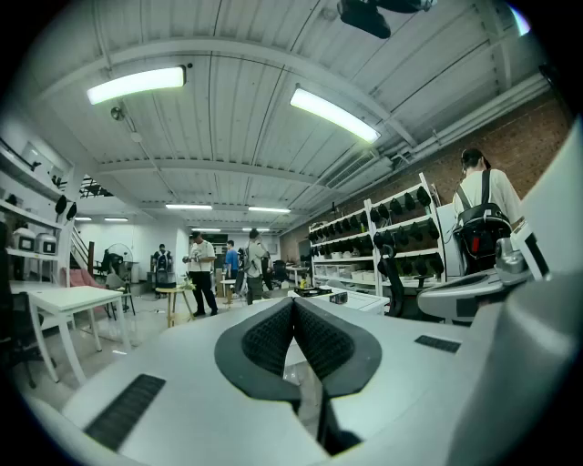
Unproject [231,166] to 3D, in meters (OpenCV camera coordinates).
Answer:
(-1.171, -1.292, 2.451)

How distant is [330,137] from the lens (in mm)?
2064

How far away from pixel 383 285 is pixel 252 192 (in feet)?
12.433

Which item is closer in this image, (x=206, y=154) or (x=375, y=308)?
(x=375, y=308)

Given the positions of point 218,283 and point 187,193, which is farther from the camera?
point 218,283

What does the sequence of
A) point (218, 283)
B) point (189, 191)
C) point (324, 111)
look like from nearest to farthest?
point (324, 111)
point (189, 191)
point (218, 283)

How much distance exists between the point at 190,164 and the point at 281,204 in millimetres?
3159

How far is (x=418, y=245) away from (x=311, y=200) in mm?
3437

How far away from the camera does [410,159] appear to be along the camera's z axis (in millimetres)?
1950

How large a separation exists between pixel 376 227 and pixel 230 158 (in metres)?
3.080

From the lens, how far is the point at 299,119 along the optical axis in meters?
1.700

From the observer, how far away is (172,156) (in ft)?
6.326

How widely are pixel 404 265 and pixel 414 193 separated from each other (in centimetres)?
121.1

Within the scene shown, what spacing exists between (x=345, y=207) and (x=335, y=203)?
44.9 centimetres

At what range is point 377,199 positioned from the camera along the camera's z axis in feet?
9.307

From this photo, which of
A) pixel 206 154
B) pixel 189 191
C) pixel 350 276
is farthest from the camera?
pixel 189 191

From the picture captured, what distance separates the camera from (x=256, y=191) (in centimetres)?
377.4

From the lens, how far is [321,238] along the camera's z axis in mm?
3694

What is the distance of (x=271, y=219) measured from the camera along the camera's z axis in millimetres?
6062

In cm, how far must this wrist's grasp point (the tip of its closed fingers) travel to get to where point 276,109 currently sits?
222.2

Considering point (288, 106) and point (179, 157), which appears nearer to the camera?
point (288, 106)

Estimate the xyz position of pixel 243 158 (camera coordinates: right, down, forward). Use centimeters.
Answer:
(-92.7, -141.9, 243.0)

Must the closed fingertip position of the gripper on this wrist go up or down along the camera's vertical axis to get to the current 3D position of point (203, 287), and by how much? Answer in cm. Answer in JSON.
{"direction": "down", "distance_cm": 106.2}

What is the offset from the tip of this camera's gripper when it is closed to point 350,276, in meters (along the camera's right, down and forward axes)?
(1.240, 0.899, 2.607)

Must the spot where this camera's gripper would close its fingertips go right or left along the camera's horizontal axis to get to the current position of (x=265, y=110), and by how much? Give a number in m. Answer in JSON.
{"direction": "left", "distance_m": 0.358}

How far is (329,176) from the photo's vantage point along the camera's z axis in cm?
320.3

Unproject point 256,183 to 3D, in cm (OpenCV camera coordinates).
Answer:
(-88.6, -122.5, 334.5)
